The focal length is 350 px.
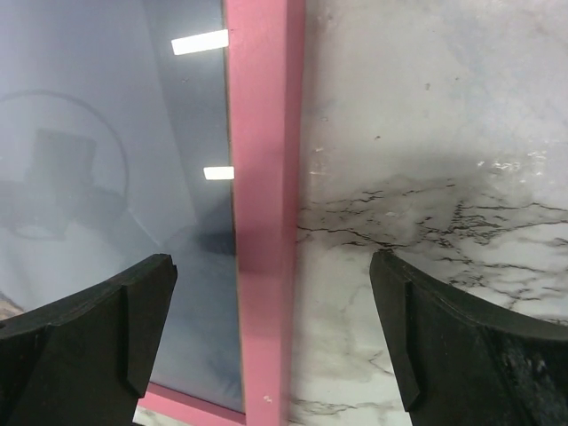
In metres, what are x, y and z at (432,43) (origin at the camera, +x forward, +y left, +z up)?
(0.111, -0.047, 0.055)

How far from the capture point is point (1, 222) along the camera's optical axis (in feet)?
0.73

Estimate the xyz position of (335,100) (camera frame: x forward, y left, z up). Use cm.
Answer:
(12.8, -1.8, 4.2)

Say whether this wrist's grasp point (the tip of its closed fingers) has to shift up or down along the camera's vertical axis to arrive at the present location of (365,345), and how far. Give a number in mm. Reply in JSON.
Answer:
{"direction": "down", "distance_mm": 46}

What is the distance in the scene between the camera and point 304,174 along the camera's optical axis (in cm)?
14.5

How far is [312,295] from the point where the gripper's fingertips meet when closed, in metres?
0.04

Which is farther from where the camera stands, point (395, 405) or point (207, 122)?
point (395, 405)

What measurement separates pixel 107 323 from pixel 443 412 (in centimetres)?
8.9

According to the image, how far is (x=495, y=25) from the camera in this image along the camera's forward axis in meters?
0.10

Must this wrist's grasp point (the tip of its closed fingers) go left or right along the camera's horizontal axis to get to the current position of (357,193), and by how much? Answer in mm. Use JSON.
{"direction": "right", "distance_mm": 35}

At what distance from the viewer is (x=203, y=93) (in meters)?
0.14

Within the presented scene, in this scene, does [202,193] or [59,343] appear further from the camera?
[202,193]

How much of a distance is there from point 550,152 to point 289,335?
139 millimetres

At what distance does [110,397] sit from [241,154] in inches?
3.47

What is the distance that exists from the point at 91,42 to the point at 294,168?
10.3 centimetres

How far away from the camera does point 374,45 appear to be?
0.382 feet

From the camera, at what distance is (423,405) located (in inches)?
3.78

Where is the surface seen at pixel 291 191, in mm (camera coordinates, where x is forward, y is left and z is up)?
(141, -2, 10)

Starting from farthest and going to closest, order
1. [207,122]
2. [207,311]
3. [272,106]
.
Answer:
[207,311] → [207,122] → [272,106]

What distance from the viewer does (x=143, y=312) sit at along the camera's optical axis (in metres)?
0.12

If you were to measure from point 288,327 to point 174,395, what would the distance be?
12.2cm

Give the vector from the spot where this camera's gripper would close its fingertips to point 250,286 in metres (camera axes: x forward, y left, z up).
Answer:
(0.010, 0.010, -0.013)

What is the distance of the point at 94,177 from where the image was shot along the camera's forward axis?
0.18 meters

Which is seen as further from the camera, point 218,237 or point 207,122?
point 218,237

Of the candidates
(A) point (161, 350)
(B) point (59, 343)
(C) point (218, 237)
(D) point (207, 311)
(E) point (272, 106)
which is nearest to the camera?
(B) point (59, 343)

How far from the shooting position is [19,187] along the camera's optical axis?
0.20 meters

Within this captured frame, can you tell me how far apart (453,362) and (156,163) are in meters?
0.14
